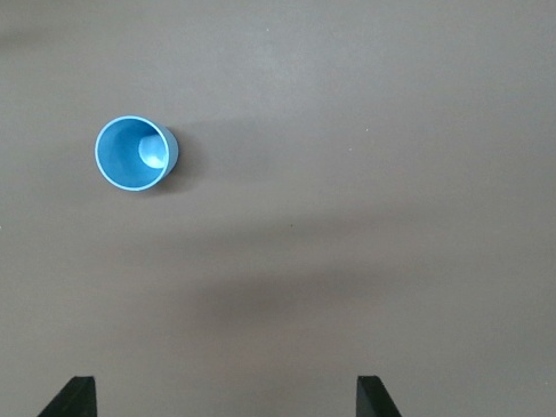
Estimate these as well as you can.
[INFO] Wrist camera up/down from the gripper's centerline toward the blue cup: Up
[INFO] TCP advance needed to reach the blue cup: 394 mm
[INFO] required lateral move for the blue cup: Left
